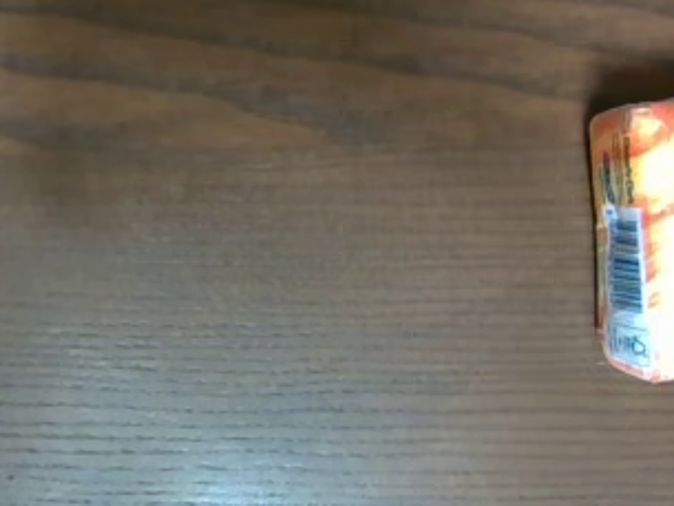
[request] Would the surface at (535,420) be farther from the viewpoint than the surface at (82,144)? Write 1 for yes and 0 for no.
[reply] 1
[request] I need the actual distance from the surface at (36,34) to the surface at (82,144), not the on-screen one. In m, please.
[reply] 0.033m
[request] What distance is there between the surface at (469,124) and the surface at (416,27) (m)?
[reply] 0.032m
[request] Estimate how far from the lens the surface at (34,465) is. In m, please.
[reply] 0.202m
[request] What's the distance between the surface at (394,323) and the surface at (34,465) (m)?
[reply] 0.117m
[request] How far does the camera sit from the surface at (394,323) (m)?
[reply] 0.221m
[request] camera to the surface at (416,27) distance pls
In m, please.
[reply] 0.215m
